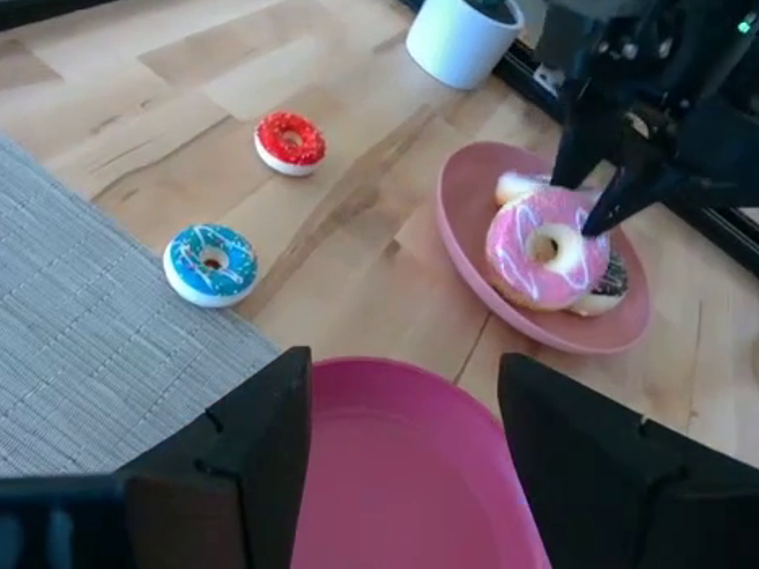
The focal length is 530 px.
Operator: Find: distance between gripper tips and the red donut at [290, 140].
(A) 29.9 centimetres
(B) 15.8 centimetres
(C) 8.4 centimetres
(D) 4.4 centimetres
Robot: (A)
Operator: Find the left/right offset of the red plate at [605, 334] relative to the tips of the gripper.
(A) 16.5 centimetres left
(B) 16.5 centimetres right
Robot: (B)
Operator: If you want to line up with the pink-frosted donut at [540, 220], is it a left or a right move?
(A) right
(B) left
Robot: (A)
Operator: To grab the blue donut at [210, 257], do I steer left or right?
(A) right
(B) left
Robot: (B)
Operator: How far forward must the end effector still travel before its fingertips draw even with the pink-frosted donut at [540, 220]?
(A) 25.5 centimetres
(B) 36.4 centimetres
(C) 51.8 centimetres
Robot: (A)
